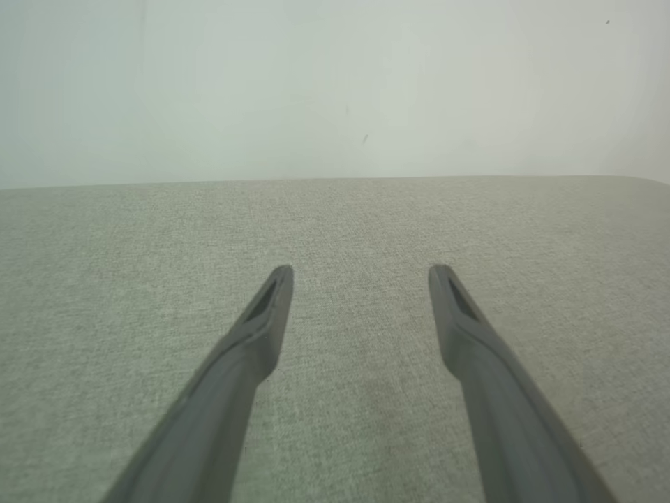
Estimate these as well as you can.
| depth excess of point column 513, row 250 over point column 614, row 395 | 0.095 meters |
| camera range to point column 631, row 339 | 0.170 meters |
| less depth (point column 594, row 342 vs point column 397, row 107) | Point column 594, row 342 |
| point column 24, row 137 z distance from camera | 0.409 meters |
